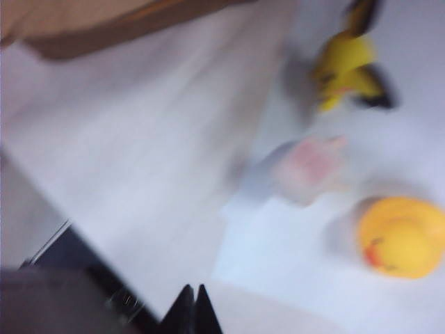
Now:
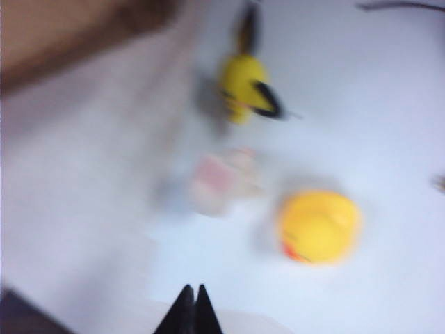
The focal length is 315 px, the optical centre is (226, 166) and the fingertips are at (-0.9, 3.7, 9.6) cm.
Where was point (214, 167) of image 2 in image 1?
[309, 153]
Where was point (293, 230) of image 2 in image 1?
[379, 236]
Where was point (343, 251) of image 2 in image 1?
[431, 268]
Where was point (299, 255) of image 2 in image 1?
[383, 263]
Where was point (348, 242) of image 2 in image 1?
[438, 259]
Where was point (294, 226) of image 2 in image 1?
[379, 232]
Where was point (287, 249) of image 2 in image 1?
[367, 255]
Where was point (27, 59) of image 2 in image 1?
[125, 13]
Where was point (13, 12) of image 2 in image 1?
out of view
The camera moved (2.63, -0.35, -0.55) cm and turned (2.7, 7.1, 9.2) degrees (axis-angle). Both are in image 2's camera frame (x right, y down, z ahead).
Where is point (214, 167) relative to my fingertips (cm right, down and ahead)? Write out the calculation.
In image 1: (309, 153)
Lens distortion: small
Corrected for the turn = (309, 153) rotated by (-2.7, -7.1, -9.2) degrees = (267, 158)
Parallax in x = 267 - 214 = 53 px
Pixels from centre = 267 - 226 = 41 px
Depth = (focal length * move right - pixels from centre * move ahead) / parallax = (315 * 2.63 - 41 * (-0.55)) / 53 = (828.45 - (-22.55)) / 53 = 851 / 53 = 16.1 cm
Right of the camera = (x - centre x) * depth / focal length = (214 - 226) * 16.1 / 315 = -0.6 cm
Down from the camera = (y - centre y) * depth / focal length = (167 - 166) * 16.1 / 315 = 0.1 cm
From the fingertips = (right, down, depth) - fingertips = (-0.6, 0.1, 16.1) - (-0.9, 3.7, 9.6) = (0.3, -3.6, 6.5) cm
If I closed now, would that point be between the fingertips? no
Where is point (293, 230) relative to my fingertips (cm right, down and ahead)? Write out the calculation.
In image 1: (379, 236)
Lens distortion: small
Corrected for the turn = (379, 236) rotated by (-2.7, -7.1, -9.2) degrees = (344, 226)
Parallax in x = 344 - 293 = 51 px
Pixels from centre = 344 - 226 = 118 px
Depth = (focal length * move right - pixels from centre * move ahead) / parallax = (315 * 2.63 - 118 * (-0.55)) / 51 = (828.45 - (-64.9)) / 51 = 893.35 / 51 = 17.5 cm
Right of the camera = (x - centre x) * depth / focal length = (293 - 226) * 17.5 / 315 = 3.7 cm
Down from the camera = (y - centre y) * depth / focal length = (230 - 166) * 17.5 / 315 = 3.6 cm
From the fingertips = (right, down, depth) - fingertips = (3.7, 3.6, 17.5) - (-0.9, 3.7, 9.6) = (4.6, -0.1, 7.9) cm
If I closed now, would that point be between the fingertips? no
